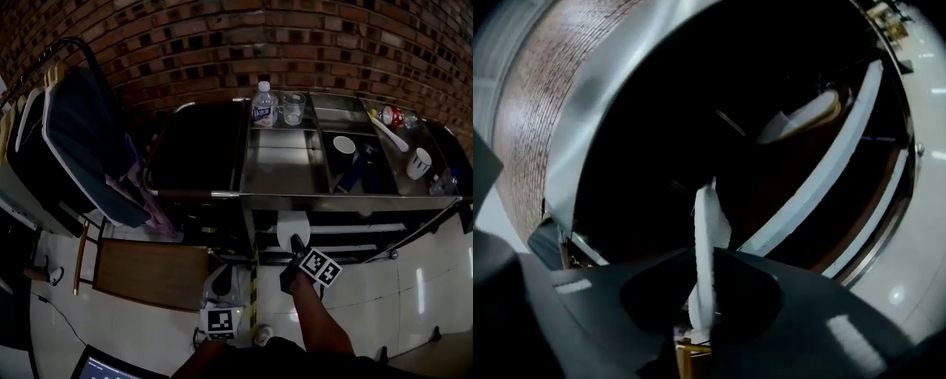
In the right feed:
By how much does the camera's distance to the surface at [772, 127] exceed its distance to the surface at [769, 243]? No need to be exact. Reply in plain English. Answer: Something like 13 centimetres.
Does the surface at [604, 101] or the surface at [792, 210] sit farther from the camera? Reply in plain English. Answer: The surface at [604, 101] is more distant.
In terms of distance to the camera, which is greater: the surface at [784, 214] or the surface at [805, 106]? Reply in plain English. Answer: The surface at [805, 106], it's more distant.
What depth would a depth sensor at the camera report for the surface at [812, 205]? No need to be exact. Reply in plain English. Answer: That's 14 centimetres.
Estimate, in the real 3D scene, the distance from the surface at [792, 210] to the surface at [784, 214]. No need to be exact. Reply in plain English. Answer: I get 1 centimetre.
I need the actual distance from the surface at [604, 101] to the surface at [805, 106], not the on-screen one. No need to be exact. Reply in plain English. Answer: Estimated: 85 centimetres.
